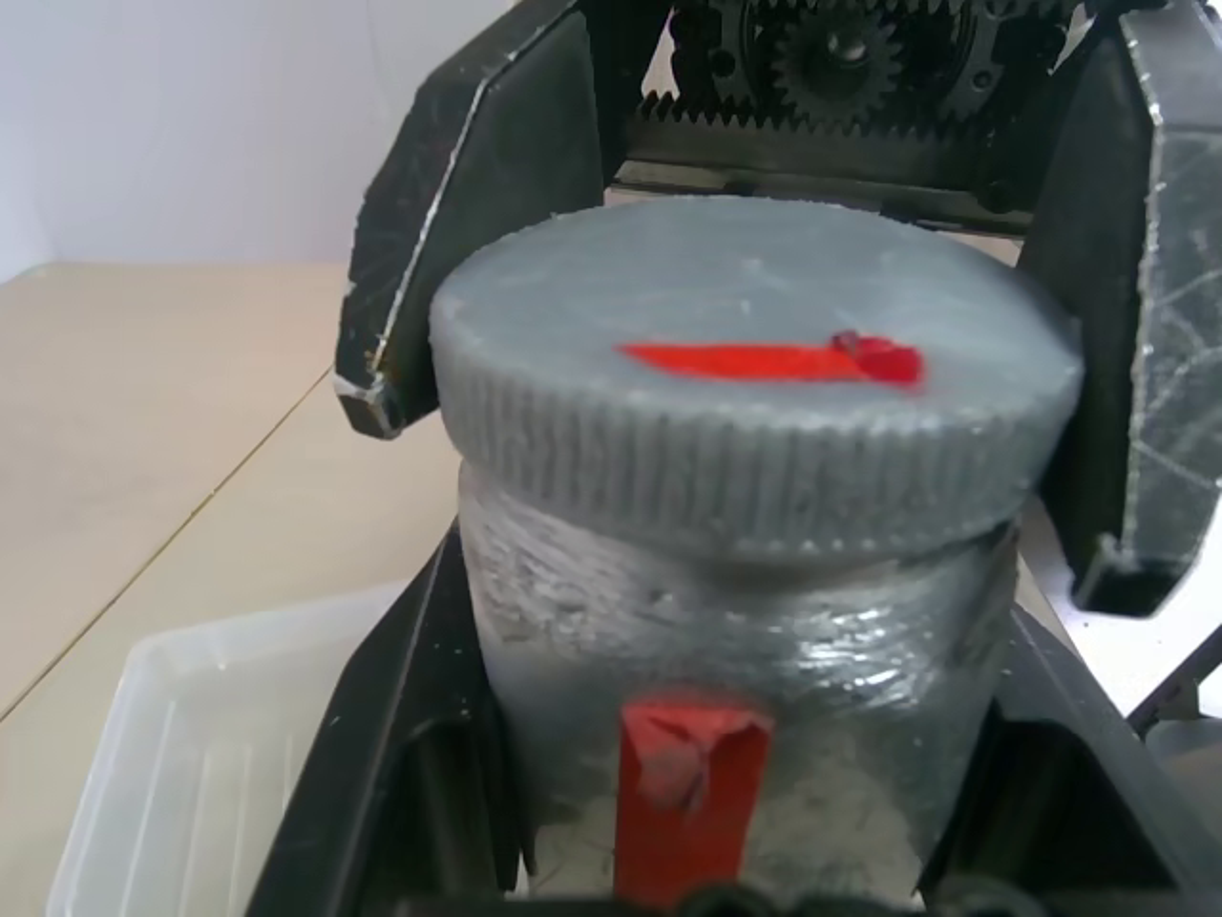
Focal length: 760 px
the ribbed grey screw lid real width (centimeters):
4.7
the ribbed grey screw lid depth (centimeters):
4.9
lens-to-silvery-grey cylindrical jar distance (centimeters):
5.3
